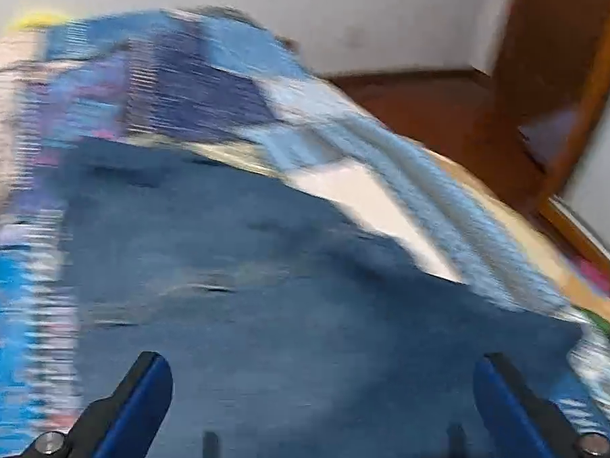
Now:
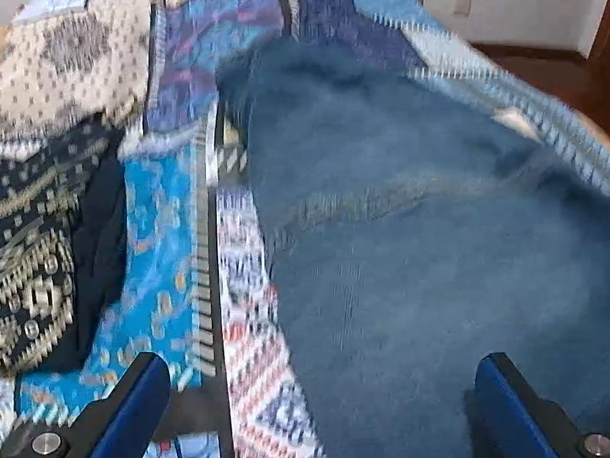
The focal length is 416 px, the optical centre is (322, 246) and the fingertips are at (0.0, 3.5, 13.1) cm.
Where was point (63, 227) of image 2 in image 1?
out of view
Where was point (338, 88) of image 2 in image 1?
[130, 185]
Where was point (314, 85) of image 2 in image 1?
[108, 186]
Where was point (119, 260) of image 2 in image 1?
out of view
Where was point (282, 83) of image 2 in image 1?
[84, 185]
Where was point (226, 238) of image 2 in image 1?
[53, 334]
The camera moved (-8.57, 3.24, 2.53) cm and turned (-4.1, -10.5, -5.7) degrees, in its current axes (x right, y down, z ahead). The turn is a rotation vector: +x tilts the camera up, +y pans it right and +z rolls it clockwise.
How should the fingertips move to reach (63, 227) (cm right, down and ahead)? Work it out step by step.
Same point in image 1: out of view, so can't triangulate
Depth by eye: about 28.3 cm
Right of the camera: about -20.5 cm
Down from the camera: about -1.5 cm
From the fingertips = (right, down, depth) - fingertips = (-20.5, -1.5, 28.3) - (0.0, 3.5, 13.1) = (-20.5, -5.0, 15.2) cm
Between the fingers? no
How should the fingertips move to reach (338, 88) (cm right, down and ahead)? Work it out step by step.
Same point in image 1: (130, 185)
Lens distortion: too large to triangulate
Depth by eye: about 24.8 cm
Right of the camera: about 1.0 cm
Down from the camera: about -9.9 cm
From the fingertips = (right, down, depth) - fingertips = (1.0, -9.9, 24.8) - (0.0, 3.5, 13.1) = (1.0, -13.4, 11.7) cm
Between the fingers? no
